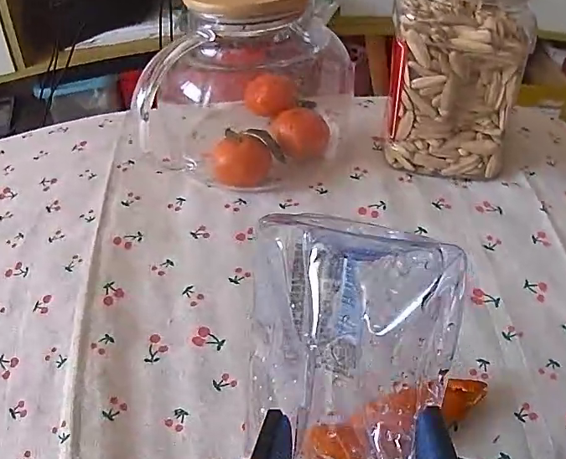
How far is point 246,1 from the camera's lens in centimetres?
28.4

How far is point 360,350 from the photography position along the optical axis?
12.4cm

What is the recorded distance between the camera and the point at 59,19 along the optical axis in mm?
781

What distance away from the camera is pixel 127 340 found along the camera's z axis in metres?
0.273

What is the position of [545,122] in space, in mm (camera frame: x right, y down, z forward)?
(229, -102, 413)

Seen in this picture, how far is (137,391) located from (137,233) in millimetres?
112

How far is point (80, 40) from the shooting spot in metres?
0.812

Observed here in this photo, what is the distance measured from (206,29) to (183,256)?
13.9cm

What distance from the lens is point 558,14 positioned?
788mm

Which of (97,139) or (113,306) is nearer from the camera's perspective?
(113,306)

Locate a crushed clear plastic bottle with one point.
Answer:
[356, 349]

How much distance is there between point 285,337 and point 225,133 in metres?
0.220

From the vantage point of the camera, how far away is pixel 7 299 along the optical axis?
294 mm

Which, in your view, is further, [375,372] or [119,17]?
[119,17]

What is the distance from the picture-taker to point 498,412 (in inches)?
9.15

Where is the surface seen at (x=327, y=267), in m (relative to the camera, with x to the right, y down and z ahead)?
(0.011, 0.010, 0.130)

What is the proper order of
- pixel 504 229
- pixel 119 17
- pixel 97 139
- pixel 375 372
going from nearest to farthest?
pixel 375 372 < pixel 504 229 < pixel 97 139 < pixel 119 17

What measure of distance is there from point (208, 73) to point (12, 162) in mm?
202
